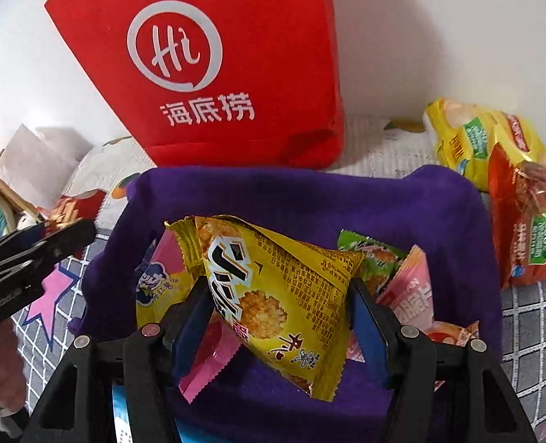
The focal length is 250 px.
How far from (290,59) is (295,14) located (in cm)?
3.5

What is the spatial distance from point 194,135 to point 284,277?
0.188m

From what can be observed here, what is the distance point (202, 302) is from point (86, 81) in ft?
1.437

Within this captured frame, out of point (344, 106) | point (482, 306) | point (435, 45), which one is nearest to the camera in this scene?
point (482, 306)

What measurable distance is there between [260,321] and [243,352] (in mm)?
98

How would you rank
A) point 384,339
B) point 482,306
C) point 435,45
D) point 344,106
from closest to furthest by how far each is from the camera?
point 384,339 < point 482,306 < point 435,45 < point 344,106

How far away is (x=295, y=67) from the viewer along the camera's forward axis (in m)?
0.147

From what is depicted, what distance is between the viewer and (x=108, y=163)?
362mm

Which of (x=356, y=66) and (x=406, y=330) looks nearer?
(x=406, y=330)

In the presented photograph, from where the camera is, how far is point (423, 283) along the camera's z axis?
0.117 metres

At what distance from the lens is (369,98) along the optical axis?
0.266 m

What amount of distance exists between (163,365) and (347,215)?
172 mm

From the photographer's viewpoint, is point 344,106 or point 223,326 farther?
point 344,106

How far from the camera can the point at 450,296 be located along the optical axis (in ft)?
0.482

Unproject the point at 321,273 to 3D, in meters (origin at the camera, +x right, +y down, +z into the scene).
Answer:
(0.020, 0.022, 0.102)

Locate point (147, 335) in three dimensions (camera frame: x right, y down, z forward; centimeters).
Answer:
(-4.2, 3.8, 7.0)

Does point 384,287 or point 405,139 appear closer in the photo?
point 384,287

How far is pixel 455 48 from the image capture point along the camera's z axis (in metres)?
0.174

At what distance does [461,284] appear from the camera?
0.140m

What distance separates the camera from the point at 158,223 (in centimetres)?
24.3

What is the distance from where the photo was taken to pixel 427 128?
9.16 inches

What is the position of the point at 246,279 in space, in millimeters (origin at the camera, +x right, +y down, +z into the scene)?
(-10, 22, 93)

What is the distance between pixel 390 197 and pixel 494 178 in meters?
0.102
